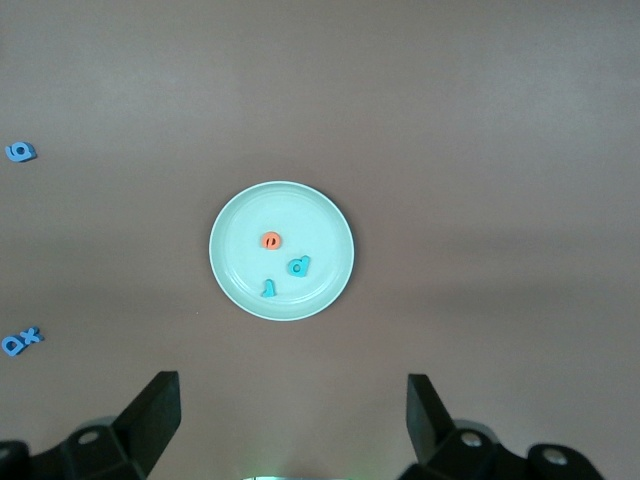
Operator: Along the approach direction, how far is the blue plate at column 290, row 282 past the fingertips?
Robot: 15.6 in.
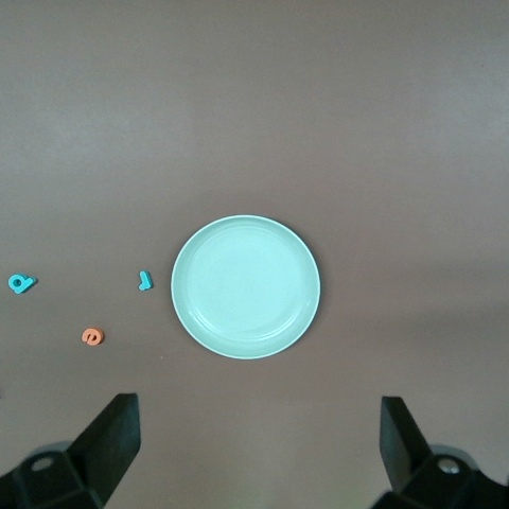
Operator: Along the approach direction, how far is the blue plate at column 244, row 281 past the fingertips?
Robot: 16.0 in.
